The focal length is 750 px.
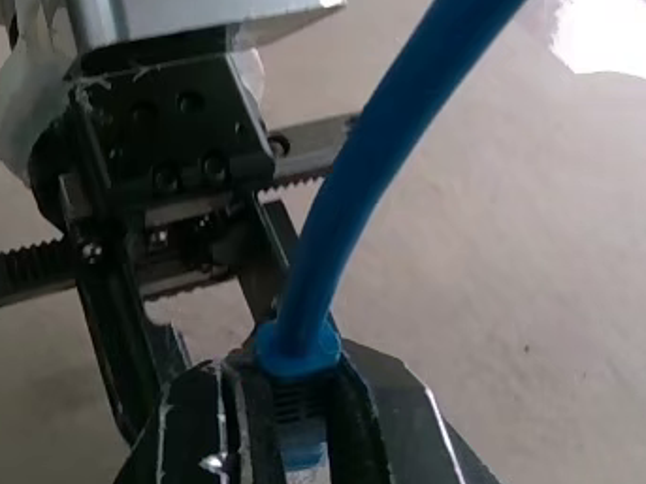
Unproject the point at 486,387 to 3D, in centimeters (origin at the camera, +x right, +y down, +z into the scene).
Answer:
(4.7, 4.3, 22.3)

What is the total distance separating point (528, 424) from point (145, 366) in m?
0.121

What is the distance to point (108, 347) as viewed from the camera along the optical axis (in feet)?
0.462

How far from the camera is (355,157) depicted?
66 mm

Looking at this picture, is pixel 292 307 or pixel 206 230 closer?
pixel 292 307

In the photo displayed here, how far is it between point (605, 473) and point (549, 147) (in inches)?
5.90

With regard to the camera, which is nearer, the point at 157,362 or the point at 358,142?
the point at 358,142

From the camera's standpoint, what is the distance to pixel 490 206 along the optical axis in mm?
286

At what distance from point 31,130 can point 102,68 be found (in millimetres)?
31

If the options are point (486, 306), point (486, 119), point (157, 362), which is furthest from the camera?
point (486, 119)

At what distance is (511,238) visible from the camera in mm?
272

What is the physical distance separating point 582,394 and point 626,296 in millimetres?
46

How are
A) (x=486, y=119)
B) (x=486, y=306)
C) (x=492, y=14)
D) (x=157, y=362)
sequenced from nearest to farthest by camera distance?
(x=492, y=14)
(x=157, y=362)
(x=486, y=306)
(x=486, y=119)

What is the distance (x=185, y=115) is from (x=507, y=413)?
12.8cm

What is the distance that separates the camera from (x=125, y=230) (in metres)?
0.148

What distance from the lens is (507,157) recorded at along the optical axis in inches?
12.16

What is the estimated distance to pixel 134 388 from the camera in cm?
13.6

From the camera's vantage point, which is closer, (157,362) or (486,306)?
(157,362)

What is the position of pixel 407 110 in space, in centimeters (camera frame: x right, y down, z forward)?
(0.7, -1.1, 6.3)

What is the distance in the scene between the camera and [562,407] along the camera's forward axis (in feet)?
0.716

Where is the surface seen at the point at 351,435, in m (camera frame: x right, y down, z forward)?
(0.003, 0.020, 0.076)

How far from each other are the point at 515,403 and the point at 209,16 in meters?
0.151

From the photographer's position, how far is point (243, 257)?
0.174m
